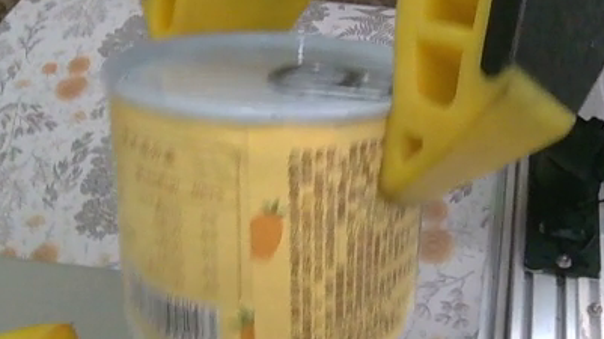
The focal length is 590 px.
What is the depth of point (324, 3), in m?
0.821
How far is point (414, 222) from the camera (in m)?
0.131
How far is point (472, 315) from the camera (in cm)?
53.6
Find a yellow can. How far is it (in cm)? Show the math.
Location: (270, 259)
Edge pixels: (119, 224), (387, 202)
Span in pixels = √((387 - 119)² + (224 - 202)²) = 269 px
Physical span ≈ 5.4 cm
Distance from the camera = focal length · physical span / span in pixels = 590 · 5.4 / 269 = 11.8 cm
